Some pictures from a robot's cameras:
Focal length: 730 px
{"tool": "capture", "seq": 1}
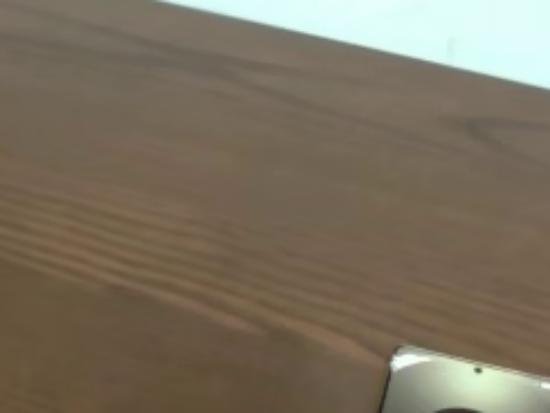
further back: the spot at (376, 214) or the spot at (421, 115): spot at (421, 115)
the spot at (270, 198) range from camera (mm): 426
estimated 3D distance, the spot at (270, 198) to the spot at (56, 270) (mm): 125
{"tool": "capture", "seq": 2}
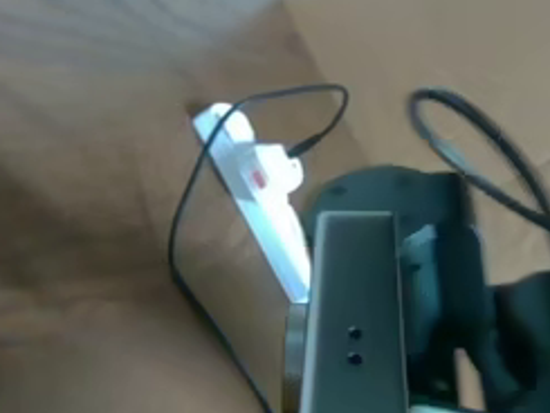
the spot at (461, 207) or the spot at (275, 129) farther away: spot at (275, 129)
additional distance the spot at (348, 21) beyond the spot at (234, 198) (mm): 408
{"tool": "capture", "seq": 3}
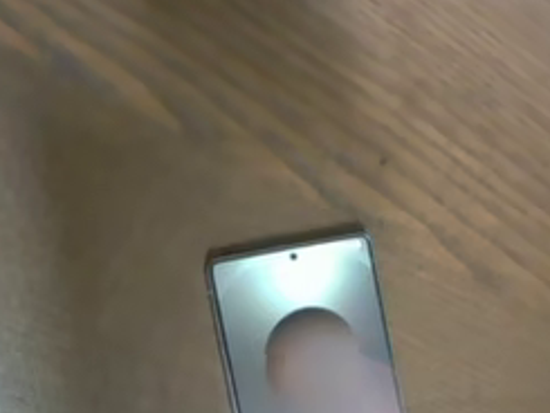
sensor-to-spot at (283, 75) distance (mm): 352
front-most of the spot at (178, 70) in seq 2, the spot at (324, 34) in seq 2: spot at (178, 70) in seq 2
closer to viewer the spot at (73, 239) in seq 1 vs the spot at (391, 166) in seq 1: spot at (73, 239) in seq 1
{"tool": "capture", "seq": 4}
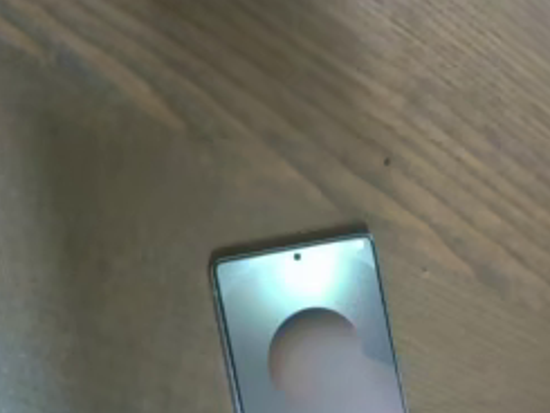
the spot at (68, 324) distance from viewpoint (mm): 298
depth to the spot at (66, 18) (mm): 320
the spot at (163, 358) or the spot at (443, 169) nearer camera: spot at (163, 358)
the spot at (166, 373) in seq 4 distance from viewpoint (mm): 307
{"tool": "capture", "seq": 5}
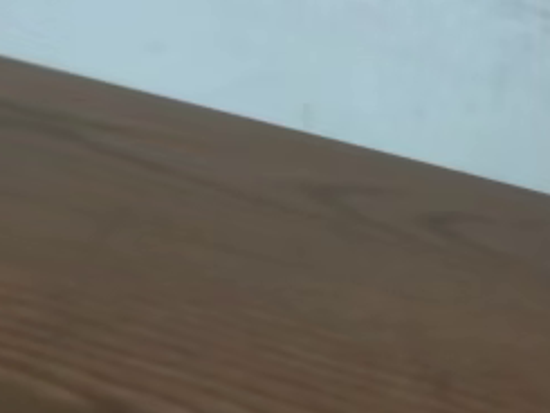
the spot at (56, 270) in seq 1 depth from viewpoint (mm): 362
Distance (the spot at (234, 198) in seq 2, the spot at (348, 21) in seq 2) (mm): 515
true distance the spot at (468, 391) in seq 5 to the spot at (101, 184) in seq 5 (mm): 268
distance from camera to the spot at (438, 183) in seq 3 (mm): 371
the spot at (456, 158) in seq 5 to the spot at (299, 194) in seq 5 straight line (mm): 166
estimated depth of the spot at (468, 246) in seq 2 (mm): 268
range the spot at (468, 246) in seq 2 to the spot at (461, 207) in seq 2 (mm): 17
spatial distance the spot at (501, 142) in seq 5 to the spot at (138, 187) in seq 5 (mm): 301
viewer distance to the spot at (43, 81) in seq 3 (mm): 313
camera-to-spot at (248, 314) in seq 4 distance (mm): 313
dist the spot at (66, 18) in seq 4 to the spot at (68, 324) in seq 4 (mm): 126
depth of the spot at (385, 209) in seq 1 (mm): 424
